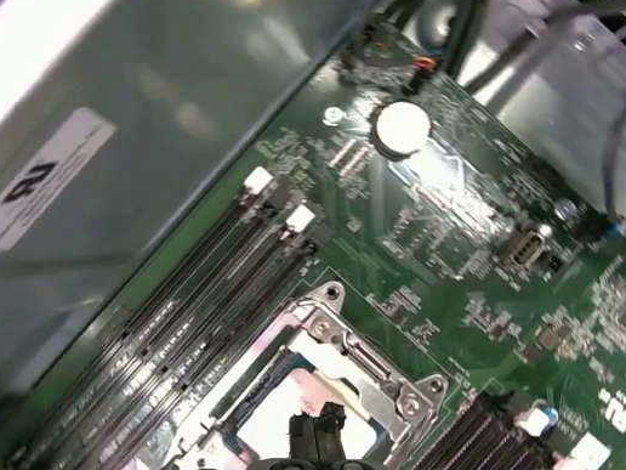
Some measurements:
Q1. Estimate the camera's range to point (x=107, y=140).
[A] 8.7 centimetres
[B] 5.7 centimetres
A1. [A] 8.7 centimetres

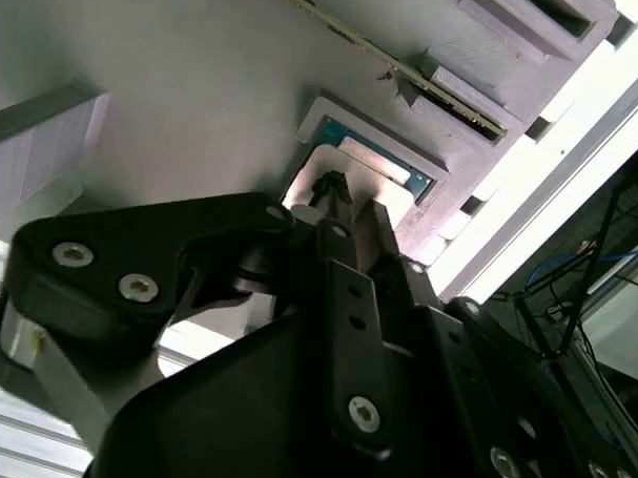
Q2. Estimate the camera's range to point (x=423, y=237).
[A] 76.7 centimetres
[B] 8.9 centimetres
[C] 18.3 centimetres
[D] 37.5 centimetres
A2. [C] 18.3 centimetres

